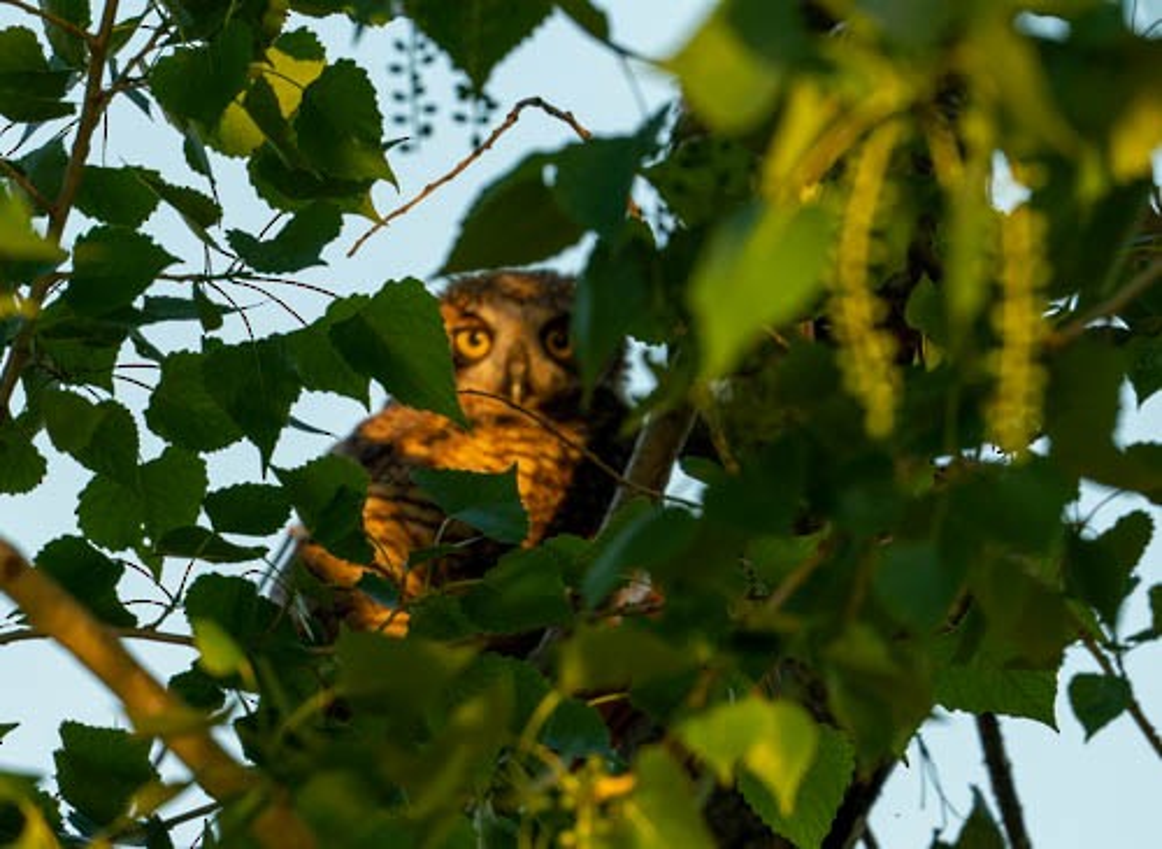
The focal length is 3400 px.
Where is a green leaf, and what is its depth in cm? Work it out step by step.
Position in the image: (756, 277)
Edges: (700, 373), (812, 208)
Apparent size = √((812 − 700)² + (373 − 208)²) = 199 px
Physical size ≈ 9.6 cm
Distance = focal length × physical size ÷ apparent size = 3400 × 9.6 ÷ 199 = 164.0 cm
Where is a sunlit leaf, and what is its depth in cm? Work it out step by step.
Position in the image: (101, 768)
Edges: (61, 731), (131, 796)
Apparent size = √((131 − 61)² + (796 − 731)²) = 96 px
Physical size ≈ 7.2 cm
Distance = focal length × physical size ÷ apparent size = 3400 × 7.2 ÷ 96 = 255.0 cm
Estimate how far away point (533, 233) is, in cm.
192.4
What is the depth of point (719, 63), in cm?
164.1
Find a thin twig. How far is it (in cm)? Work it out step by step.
Position in the image: (472, 159)
Edges: (347, 252), (556, 108)
Apparent size = √((556 − 347)² + (252 − 108)²) = 254 px
Physical size ≈ 21.9 cm
Distance = focal length × physical size ÷ apparent size = 3400 × 21.9 ÷ 254 = 293.1 cm
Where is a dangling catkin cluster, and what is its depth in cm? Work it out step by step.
Position in the image: (861, 296)
Edges: (872, 133), (872, 436)
Apparent size = 436 − 133 = 303 px
Physical size ≈ 15.6 cm
Distance = focal length × physical size ÷ apparent size = 3400 × 15.6 ÷ 303 = 175.0 cm
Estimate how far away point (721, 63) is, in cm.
164.1
